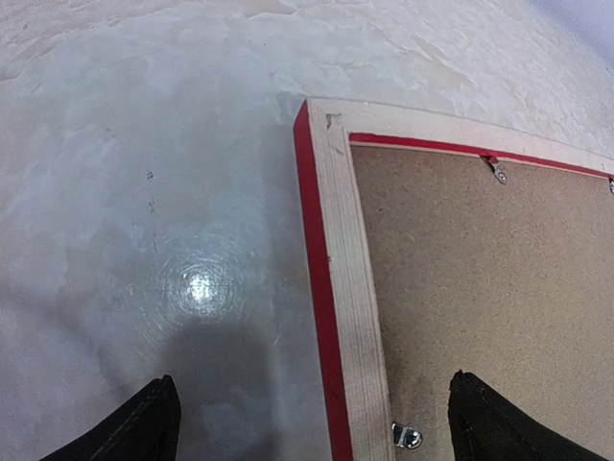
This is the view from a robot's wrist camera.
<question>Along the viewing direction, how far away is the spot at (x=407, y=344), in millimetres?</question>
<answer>115</answer>
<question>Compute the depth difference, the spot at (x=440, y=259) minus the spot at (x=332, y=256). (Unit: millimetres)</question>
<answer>22</answer>
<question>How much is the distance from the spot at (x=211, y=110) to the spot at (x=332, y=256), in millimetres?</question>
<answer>79</answer>
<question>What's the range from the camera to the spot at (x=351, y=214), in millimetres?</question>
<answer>114</answer>
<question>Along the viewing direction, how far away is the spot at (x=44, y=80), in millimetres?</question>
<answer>113</answer>
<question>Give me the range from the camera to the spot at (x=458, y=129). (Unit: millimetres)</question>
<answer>144</answer>
